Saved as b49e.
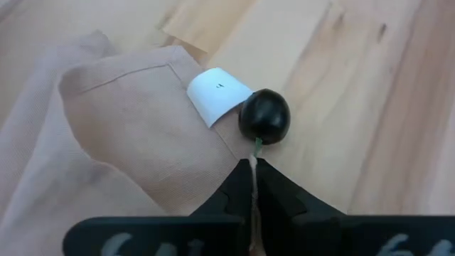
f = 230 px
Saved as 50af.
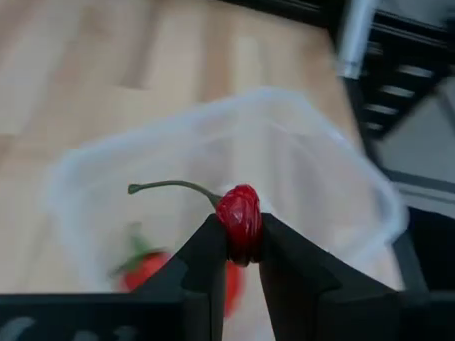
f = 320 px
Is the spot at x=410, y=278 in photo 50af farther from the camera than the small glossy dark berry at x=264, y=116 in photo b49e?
Yep.

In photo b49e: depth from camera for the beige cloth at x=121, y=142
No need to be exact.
11 cm.

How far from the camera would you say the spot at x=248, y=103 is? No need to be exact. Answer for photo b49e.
10 cm.

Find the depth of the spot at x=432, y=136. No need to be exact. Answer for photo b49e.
11 cm.

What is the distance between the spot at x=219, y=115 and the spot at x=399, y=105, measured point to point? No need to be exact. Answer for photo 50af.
45 cm.

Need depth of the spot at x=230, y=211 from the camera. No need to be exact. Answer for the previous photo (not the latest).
6 cm.

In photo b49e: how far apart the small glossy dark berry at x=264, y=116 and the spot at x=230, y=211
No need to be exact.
5 cm.

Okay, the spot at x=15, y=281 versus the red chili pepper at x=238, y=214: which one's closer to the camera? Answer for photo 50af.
The red chili pepper at x=238, y=214.

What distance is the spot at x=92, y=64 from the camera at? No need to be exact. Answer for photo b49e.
11 cm.

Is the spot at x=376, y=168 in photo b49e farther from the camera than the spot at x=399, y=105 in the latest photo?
Nope.

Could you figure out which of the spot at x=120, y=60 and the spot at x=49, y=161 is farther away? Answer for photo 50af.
The spot at x=120, y=60.

